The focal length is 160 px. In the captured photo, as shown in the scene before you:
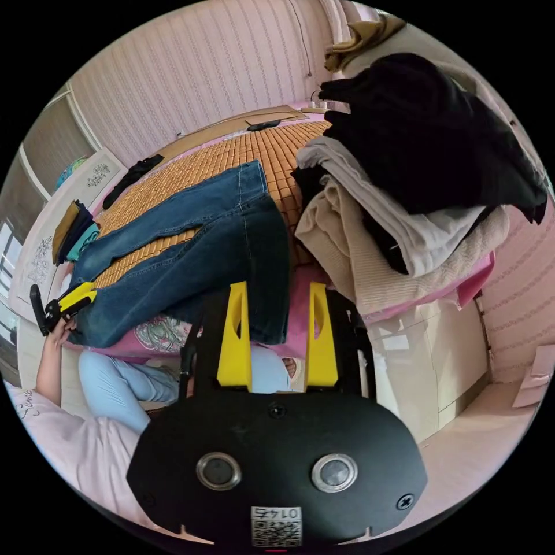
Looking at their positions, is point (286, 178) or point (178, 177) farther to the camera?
point (178, 177)

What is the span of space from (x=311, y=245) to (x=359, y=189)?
7.8cm

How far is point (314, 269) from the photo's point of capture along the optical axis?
22.4 cm

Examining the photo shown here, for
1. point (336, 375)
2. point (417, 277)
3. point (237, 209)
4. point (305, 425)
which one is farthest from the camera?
point (237, 209)

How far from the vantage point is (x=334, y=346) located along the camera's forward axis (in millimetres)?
71

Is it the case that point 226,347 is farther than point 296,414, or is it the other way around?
point 226,347

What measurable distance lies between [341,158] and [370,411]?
206mm

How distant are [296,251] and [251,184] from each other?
0.224 meters

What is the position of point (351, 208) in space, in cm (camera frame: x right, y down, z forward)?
(7.3, -7.6, 14.7)

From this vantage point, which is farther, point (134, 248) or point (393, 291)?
point (134, 248)

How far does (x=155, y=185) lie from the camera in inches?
21.14

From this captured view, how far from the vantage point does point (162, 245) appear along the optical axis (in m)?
0.321

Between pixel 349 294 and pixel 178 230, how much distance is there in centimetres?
36.8

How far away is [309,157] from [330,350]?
228 mm

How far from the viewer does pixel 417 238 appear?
8.6cm

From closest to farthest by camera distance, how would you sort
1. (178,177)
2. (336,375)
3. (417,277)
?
1. (336,375)
2. (417,277)
3. (178,177)

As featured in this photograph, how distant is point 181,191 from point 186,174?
157mm

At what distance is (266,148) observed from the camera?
0.463 meters

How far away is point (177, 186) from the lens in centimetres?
46.1

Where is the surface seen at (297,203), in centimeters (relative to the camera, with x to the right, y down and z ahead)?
(3.3, -14.6, 27.9)

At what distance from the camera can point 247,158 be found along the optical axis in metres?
0.440

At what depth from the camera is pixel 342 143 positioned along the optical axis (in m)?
0.140

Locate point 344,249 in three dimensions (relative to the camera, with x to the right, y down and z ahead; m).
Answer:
(0.066, -0.034, 0.157)
